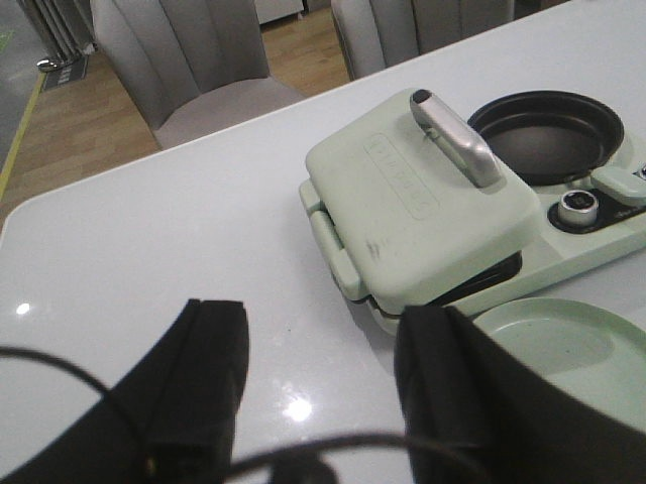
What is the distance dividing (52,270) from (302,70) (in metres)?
2.327

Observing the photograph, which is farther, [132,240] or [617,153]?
[132,240]

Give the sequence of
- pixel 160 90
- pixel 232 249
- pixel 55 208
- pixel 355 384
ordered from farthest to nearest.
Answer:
pixel 160 90 > pixel 55 208 > pixel 232 249 > pixel 355 384

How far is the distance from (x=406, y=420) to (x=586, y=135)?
56.9cm

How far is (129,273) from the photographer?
65.8cm

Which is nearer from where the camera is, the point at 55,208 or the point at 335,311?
the point at 335,311

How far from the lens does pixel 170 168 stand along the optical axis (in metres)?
0.829

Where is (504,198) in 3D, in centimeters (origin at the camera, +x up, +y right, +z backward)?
(1.8, 15.3, -42.2)

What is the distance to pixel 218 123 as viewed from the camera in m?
1.541

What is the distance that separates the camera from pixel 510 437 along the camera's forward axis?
72 mm

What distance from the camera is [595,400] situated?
1.343 ft

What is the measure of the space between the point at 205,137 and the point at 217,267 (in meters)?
0.332

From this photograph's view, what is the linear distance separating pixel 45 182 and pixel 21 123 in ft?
2.953

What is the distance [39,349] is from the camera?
593mm

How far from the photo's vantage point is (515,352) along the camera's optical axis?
454 millimetres

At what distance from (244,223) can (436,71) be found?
0.447 metres

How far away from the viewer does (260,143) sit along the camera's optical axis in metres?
0.825

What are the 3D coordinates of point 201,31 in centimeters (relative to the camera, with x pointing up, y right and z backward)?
(60.8, -39.6, -161.1)

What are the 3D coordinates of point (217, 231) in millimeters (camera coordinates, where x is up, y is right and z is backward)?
(-16, -147, -683)

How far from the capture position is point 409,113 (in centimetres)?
54.7

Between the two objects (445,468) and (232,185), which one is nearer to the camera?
(445,468)

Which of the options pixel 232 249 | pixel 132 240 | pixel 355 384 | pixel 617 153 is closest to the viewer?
pixel 355 384

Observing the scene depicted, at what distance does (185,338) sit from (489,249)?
14.08 inches
